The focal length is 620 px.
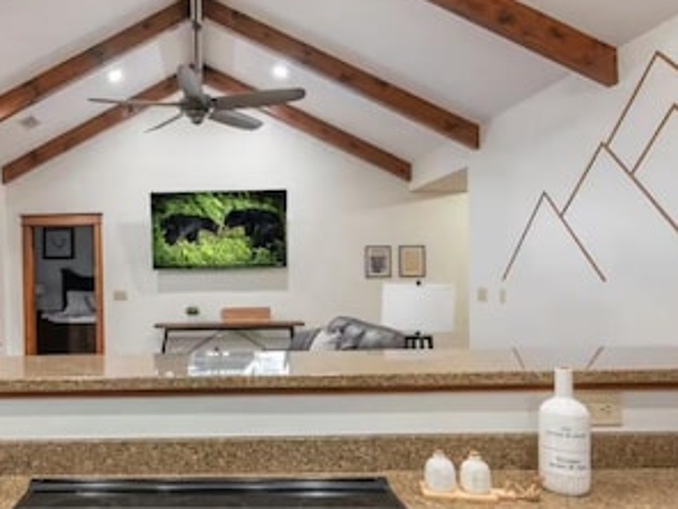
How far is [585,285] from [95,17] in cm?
388

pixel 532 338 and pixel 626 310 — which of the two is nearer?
pixel 626 310

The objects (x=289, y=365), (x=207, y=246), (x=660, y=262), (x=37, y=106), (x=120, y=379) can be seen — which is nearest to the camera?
(x=120, y=379)

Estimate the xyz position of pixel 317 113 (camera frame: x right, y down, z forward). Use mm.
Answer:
(-296, -1512, 6879)

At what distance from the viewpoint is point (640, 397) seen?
148 centimetres

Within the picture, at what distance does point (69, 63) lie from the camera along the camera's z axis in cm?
501

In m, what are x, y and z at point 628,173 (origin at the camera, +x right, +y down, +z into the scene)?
(1.52, -0.44, 3.90)

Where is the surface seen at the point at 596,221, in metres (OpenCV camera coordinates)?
(1.47, -0.19, 4.20)

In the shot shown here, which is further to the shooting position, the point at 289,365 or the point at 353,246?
the point at 353,246

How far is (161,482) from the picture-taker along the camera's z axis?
3.97ft

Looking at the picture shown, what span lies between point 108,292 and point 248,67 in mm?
2919

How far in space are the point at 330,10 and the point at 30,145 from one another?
12.5 feet

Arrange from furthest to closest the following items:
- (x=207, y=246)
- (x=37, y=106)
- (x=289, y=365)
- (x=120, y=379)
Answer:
(x=207, y=246)
(x=37, y=106)
(x=289, y=365)
(x=120, y=379)

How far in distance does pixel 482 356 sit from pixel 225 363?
0.63 meters

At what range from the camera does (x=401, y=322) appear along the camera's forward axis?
4.23m

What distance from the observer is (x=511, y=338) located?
5303 mm

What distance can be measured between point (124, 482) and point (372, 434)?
534 mm

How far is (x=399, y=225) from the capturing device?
7504 millimetres

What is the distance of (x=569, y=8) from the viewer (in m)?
3.78

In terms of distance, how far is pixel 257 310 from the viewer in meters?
7.03

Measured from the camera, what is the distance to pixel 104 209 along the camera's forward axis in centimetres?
681

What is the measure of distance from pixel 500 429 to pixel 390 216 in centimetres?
612
